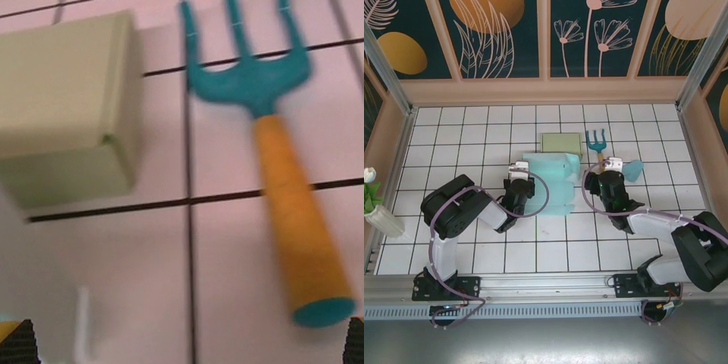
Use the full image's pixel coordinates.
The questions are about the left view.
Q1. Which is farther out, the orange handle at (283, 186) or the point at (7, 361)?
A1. The orange handle at (283, 186) is further.

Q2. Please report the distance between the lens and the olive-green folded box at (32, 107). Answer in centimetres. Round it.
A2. Approximately 23 cm.

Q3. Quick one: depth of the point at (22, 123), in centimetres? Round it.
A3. It's about 22 cm away.

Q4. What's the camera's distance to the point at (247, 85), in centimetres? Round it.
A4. 25 cm or so.

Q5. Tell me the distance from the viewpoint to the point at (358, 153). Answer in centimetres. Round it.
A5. Somewhere near 22 cm.

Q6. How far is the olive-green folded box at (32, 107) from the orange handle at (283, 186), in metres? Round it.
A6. 0.13 m or so.

